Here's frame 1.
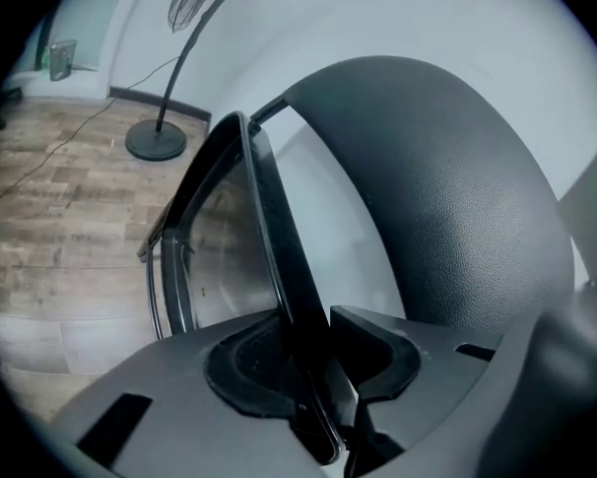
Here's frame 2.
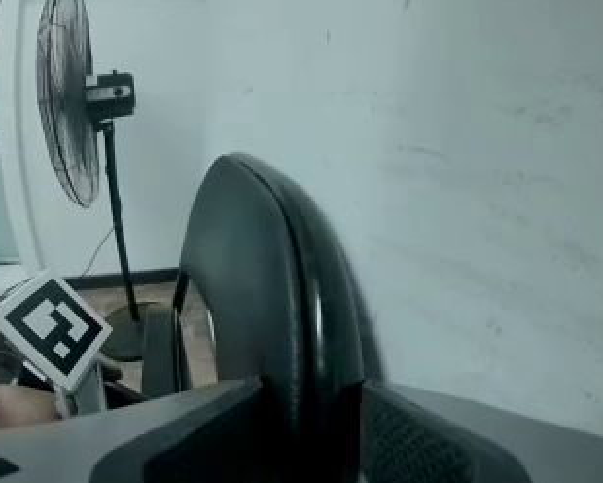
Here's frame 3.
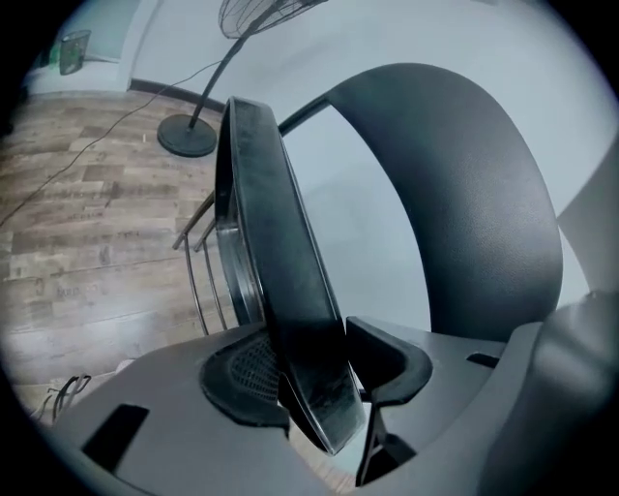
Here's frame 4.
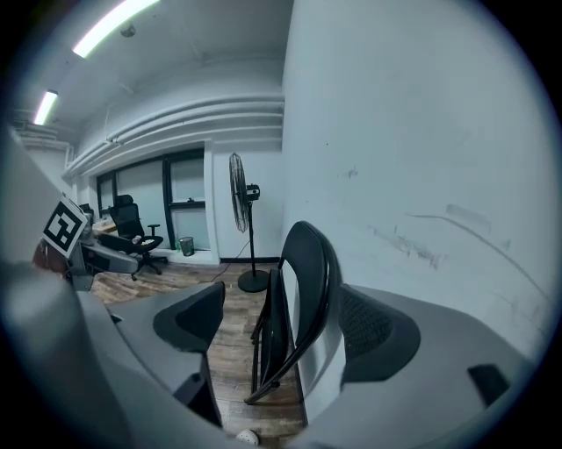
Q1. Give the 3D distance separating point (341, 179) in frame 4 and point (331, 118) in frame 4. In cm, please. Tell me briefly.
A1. roughly 14.9 centimeters

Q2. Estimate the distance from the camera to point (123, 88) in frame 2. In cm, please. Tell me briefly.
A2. 86.9 centimeters from the camera.

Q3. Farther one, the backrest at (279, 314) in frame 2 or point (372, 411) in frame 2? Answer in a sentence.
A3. The farther one is the backrest at (279, 314) in frame 2.

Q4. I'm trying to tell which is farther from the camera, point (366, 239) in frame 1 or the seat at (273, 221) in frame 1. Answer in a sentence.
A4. It would be point (366, 239) in frame 1.

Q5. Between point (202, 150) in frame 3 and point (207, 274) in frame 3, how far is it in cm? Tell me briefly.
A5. Just about 75.5 centimeters.

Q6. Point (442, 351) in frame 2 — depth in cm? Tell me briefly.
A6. Maybe 8.0 centimeters.

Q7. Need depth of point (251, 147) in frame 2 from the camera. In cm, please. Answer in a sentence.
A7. That's 29.1 centimeters.

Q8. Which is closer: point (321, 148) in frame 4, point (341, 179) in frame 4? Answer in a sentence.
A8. It looks like point (341, 179) in frame 4 is nearer.

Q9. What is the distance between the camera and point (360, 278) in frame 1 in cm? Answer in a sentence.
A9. That's 17.2 centimeters.

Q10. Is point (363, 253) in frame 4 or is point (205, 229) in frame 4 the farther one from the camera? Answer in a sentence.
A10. I think point (205, 229) in frame 4.

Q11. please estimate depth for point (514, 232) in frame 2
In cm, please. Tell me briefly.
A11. Roughly 5.9 centimeters.

